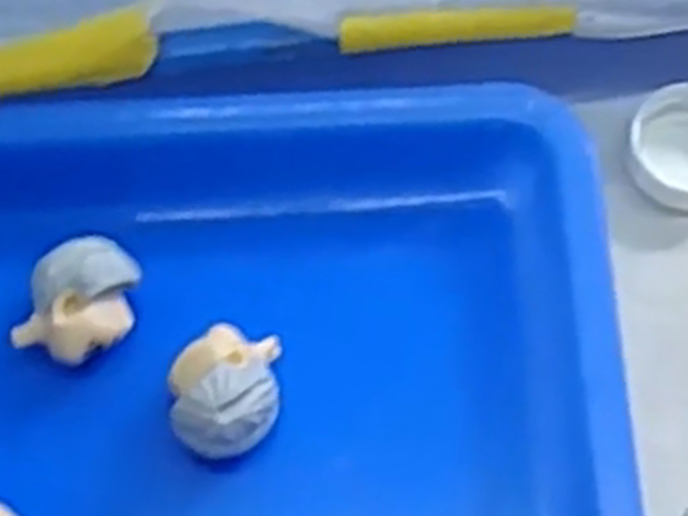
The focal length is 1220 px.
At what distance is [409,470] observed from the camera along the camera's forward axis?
277 millimetres

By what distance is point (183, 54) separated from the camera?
29.0 cm

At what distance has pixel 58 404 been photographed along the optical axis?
0.280 meters

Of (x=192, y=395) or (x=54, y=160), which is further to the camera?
(x=54, y=160)

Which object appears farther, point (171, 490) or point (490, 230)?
point (490, 230)

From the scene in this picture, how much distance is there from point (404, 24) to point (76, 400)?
11.5cm

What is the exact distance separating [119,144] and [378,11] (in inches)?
2.68

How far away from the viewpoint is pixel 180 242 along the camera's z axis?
0.967 feet

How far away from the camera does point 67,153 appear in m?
0.291

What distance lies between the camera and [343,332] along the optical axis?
0.291 metres

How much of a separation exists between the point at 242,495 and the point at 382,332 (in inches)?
2.00

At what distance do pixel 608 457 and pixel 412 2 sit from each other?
0.116 meters

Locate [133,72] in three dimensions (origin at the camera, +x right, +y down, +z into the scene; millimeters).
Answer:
(-49, -43, 288)

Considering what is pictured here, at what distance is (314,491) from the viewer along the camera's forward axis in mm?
276

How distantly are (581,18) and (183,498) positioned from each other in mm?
144

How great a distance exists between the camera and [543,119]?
284 millimetres

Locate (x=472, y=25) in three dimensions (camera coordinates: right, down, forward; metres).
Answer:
(0.030, -0.055, 0.291)

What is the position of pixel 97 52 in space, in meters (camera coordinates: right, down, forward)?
(-0.056, -0.047, 0.285)

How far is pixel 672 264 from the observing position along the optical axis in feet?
0.974

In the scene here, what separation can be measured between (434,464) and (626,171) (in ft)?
0.290
